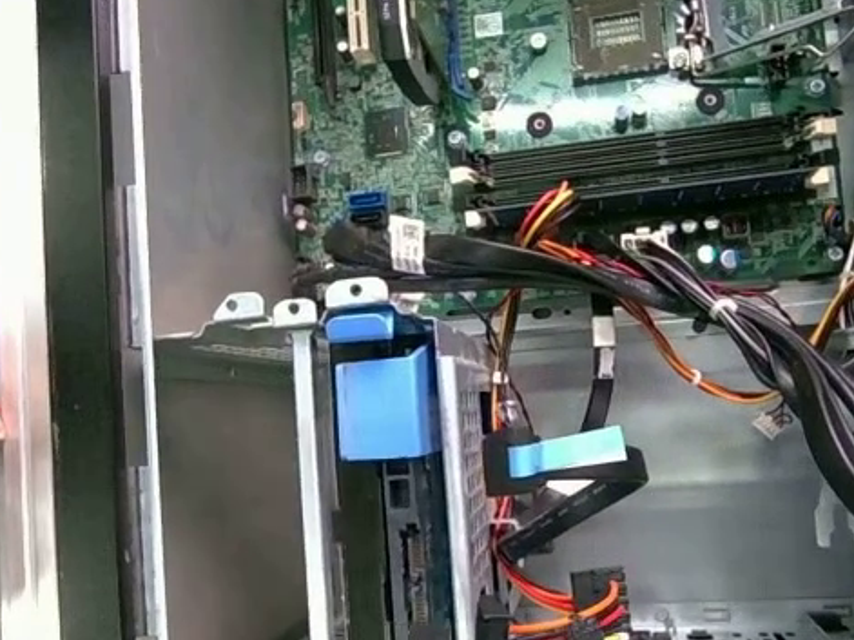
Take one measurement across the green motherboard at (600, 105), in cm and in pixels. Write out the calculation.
Actual span ≈ 24.5 cm
Edge pixels: (292, 105), (838, 105)
Apparent span = 838 − 292 = 546 px
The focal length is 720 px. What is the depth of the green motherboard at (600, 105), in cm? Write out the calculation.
Distance = focal length × actual span ÷ apparent span = 720 × 24.5 ÷ 546 = 32.3 cm
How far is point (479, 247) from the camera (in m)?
0.253
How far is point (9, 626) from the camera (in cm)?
39.1
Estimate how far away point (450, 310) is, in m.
0.332
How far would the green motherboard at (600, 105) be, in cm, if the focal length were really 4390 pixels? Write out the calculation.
Distance = focal length × actual span ÷ apparent span = 4390 × 24.5 ÷ 546 = 197.0 cm
